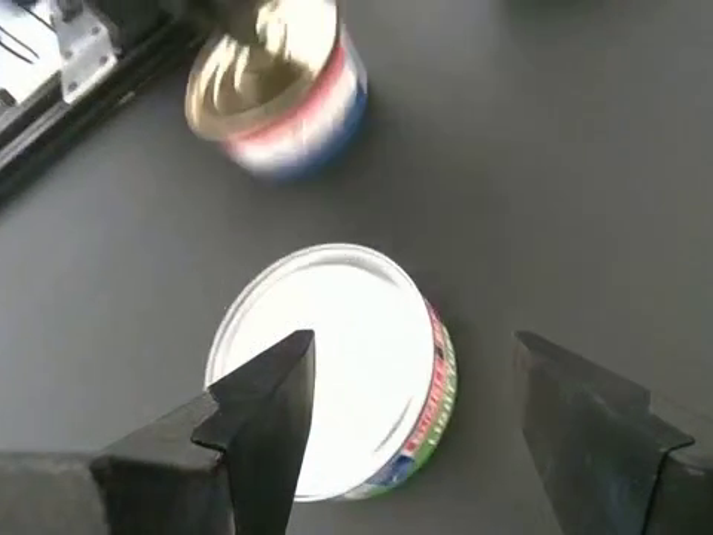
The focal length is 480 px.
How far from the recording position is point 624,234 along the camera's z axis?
6.42 inches

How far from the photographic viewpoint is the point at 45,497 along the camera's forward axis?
36 millimetres

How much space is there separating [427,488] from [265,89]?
0.179 m

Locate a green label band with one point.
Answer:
(437, 422)

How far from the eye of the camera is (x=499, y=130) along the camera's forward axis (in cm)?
20.5

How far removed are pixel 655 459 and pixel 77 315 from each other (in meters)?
0.298

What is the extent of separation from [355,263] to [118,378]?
155mm

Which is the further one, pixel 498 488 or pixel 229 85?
pixel 229 85

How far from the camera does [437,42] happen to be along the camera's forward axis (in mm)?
244

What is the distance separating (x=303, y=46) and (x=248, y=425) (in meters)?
0.199

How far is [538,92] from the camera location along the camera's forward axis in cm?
20.3

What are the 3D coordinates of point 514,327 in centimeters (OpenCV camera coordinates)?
(5.6, 2.1, 16.7)

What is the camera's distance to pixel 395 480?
15.2cm

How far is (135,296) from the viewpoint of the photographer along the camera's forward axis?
26.5 centimetres

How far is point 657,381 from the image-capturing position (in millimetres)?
141

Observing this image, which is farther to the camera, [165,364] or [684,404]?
[165,364]

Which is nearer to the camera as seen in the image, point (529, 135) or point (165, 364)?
point (529, 135)

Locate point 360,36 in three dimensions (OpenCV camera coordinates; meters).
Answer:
(0.002, -0.131, 0.273)
